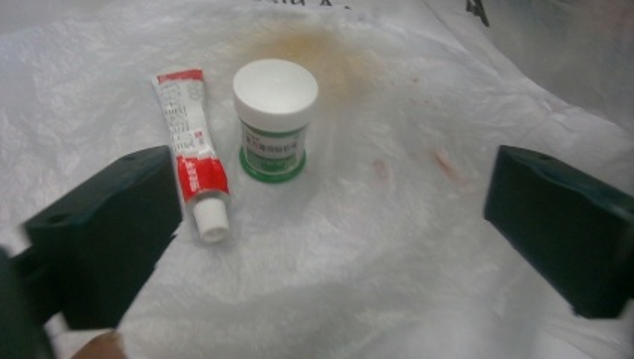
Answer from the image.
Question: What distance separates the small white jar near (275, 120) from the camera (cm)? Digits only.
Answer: 14.8

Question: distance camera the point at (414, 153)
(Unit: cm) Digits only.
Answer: 21.5

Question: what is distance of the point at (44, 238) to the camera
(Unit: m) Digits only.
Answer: 0.053

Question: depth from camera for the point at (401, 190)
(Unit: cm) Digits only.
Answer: 19.5

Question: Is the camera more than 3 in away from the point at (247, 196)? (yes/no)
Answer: Yes

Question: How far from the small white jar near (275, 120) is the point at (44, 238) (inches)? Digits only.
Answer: 4.1

